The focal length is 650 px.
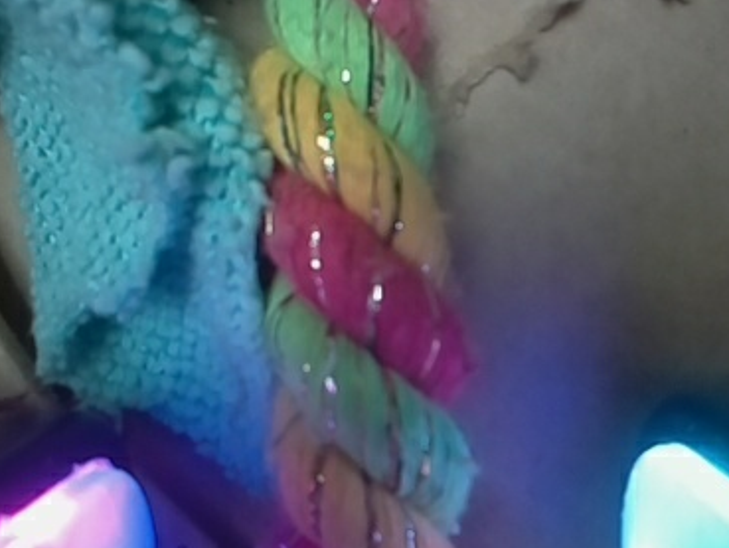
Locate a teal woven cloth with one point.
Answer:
[4,42]

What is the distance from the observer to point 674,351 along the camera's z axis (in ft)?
0.238

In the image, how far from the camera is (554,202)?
71 millimetres

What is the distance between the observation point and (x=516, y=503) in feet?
0.245

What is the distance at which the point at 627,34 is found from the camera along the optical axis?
6.9cm

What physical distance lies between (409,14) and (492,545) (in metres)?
0.058

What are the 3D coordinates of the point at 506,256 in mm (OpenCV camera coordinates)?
(16, -2, 71)

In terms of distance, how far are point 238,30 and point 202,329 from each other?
3.1cm

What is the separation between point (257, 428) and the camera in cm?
6.3

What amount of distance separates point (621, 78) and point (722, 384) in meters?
0.036

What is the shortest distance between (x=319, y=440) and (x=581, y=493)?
3.6 cm

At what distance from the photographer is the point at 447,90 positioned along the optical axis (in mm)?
69

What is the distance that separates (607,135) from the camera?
0.229 feet

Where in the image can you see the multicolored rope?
(360, 299)

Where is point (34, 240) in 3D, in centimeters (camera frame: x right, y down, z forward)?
(-3.2, -0.3, 6.3)

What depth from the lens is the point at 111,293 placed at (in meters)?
0.058
